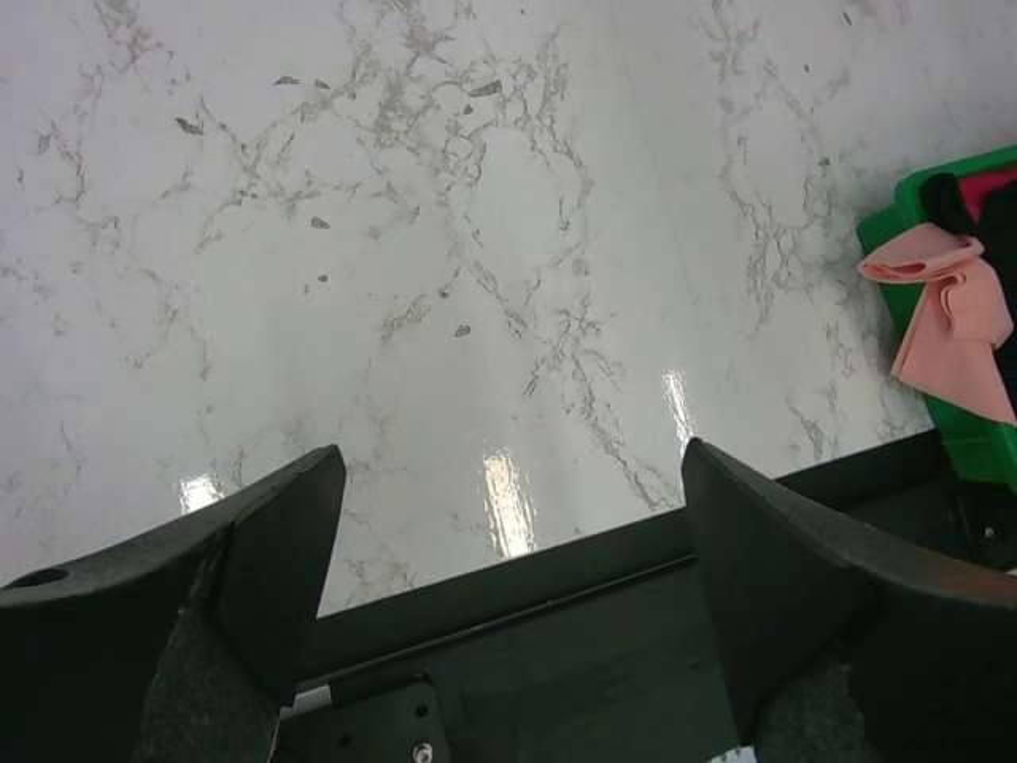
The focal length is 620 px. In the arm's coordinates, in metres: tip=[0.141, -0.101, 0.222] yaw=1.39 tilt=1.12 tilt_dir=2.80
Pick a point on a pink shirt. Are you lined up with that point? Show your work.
Pink shirt: at (954, 318)
Spot straight below the gripper: (393, 494)
Offset right in the picture ≈ 0.358 m
Offset up in the picture ≈ 0.115 m
Picture right, in the arm's axes = (cos(yaw), sin(yaw)) = (cos(1.39), sin(1.39)) = (0.180, 0.984)
Picture up, in the arm's axes = (-sin(yaw), cos(yaw)) = (-0.984, 0.180)
Move = offset right × picture right + offset up × picture up = 0.358 × (0.180, 0.984) + 0.115 × (-0.984, 0.180) = (-0.049, 0.373) m
Target = tip + move = (0.141, -0.101) + (-0.049, 0.373) = (0.092, 0.272) m
Length of the move = √((-0.049)² + 0.373²) = 0.376 m
Lined up (within 0.02 m)? 0.376 ≥ 0.02, so no
